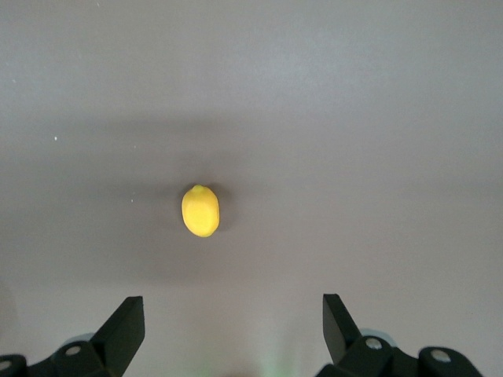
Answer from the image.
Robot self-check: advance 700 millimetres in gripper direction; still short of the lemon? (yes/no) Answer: no
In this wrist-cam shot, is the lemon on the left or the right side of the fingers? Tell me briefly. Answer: Left, no doubt.
